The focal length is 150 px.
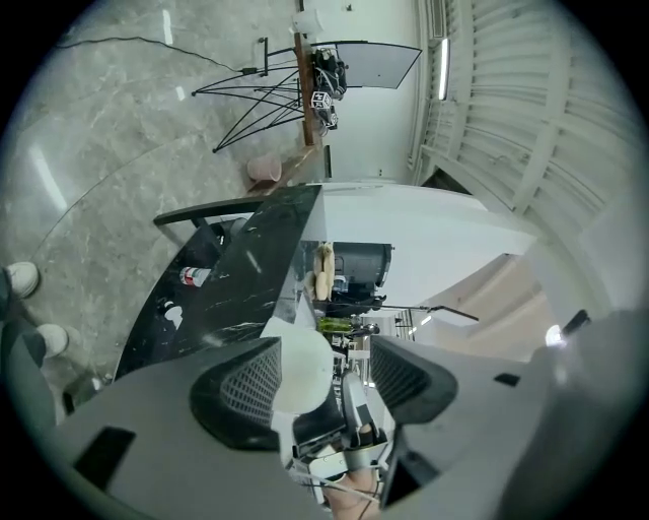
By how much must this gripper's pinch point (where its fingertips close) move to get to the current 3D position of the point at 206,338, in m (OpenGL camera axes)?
(-0.169, -0.049, -0.054)

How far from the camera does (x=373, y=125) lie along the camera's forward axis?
9.474 feet

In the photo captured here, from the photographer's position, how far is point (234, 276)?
23.2 cm

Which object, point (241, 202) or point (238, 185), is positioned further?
point (238, 185)

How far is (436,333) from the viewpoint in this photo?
4.686 metres

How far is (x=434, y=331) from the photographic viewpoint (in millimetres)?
4788

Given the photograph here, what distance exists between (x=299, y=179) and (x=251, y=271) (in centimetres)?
219.3

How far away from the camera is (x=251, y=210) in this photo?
0.465 m

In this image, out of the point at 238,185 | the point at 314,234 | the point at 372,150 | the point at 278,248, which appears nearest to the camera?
the point at 278,248

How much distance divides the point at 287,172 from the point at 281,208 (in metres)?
1.624

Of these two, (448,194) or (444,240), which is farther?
(448,194)

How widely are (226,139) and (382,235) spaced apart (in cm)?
146.2

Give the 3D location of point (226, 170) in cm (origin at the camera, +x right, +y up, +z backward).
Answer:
(-82.2, 77.1, -103.2)

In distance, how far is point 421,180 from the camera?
306.8 cm

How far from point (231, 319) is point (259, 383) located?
15.0 cm

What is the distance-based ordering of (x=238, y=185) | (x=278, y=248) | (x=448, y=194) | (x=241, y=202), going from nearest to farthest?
1. (x=278, y=248)
2. (x=241, y=202)
3. (x=238, y=185)
4. (x=448, y=194)

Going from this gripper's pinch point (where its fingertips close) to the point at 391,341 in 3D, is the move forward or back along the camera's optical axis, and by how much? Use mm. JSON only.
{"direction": "back", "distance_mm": 35}

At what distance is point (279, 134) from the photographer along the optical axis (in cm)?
183.5

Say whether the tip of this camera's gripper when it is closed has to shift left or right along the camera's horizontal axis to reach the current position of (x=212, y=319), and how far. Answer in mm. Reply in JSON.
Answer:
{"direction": "left", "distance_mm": 170}

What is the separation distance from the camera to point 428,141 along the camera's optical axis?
8.691 ft

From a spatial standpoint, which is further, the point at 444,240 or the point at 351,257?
the point at 351,257

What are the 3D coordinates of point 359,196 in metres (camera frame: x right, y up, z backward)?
(0.242, 0.478, -1.040)

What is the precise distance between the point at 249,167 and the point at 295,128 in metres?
1.993

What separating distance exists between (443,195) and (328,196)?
5.037ft

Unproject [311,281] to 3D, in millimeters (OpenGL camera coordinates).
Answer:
(-37, -50, -398)

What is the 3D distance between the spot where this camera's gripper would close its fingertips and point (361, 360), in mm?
6266

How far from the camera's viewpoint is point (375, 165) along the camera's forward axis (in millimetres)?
3706
